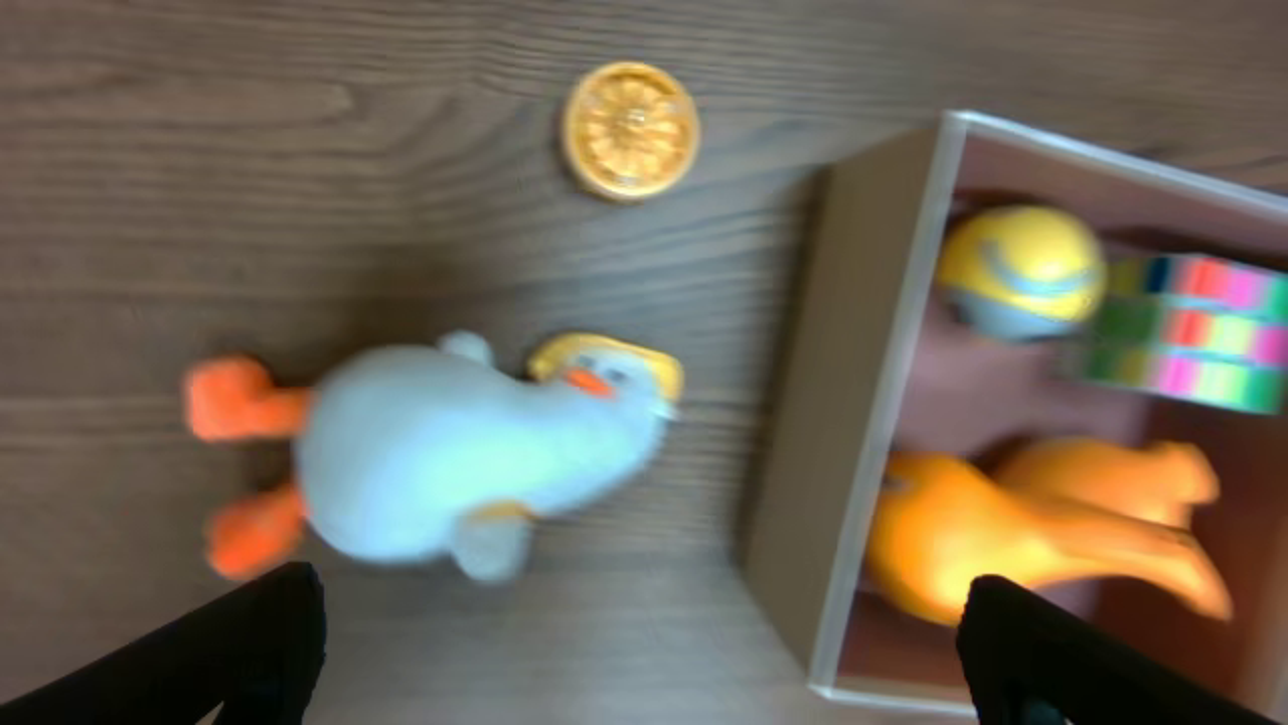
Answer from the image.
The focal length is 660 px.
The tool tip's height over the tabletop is 7.5 in.
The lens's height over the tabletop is 11.1 in.
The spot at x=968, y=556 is 2.3 in above the tabletop.
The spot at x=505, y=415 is 2.4 in above the tabletop.
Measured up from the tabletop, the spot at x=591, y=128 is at 0.9 in.
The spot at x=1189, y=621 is 2.1 in above the tabletop.
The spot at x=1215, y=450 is 1.6 in above the tabletop.
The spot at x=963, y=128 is 3.5 in above the tabletop.
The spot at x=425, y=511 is 2.8 in above the tabletop.
